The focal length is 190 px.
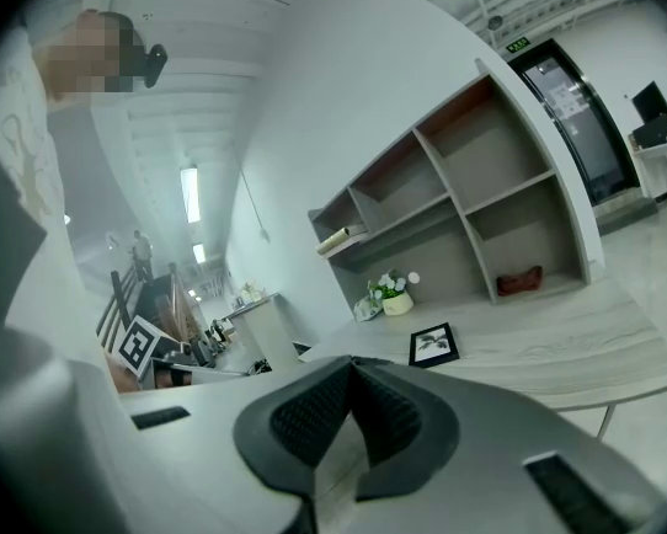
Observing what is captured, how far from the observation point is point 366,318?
2.801 feet

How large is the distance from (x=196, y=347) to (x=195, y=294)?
1379 millimetres

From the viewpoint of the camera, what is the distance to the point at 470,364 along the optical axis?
28.6 centimetres

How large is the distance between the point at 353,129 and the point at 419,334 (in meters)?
0.855

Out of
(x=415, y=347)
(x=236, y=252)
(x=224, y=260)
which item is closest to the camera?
(x=415, y=347)

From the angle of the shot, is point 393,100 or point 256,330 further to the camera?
point 256,330

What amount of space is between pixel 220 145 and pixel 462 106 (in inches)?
93.24

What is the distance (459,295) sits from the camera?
60.0 cm

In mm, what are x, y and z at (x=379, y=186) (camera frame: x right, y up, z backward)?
(188, 335, -711)

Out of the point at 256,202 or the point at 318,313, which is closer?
the point at 318,313

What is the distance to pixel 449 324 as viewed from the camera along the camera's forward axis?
0.469 meters

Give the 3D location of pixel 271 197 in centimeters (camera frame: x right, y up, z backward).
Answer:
(-52.7, 57.9, -146.9)

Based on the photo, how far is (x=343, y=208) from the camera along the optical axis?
869 mm

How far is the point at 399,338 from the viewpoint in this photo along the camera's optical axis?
1.799 feet

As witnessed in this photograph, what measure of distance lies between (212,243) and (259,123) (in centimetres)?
311.6

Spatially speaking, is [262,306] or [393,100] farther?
[262,306]

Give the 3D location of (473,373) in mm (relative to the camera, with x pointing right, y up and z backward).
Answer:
(256, -203, -263)

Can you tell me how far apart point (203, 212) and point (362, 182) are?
3.037 metres

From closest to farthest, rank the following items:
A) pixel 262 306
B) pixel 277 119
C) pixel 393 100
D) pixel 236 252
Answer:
pixel 393 100, pixel 277 119, pixel 262 306, pixel 236 252

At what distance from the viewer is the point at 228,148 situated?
182.9 centimetres

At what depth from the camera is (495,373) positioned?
0.229 meters

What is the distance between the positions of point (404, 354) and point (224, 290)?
4.656 m

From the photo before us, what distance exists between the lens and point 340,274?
36.61 inches
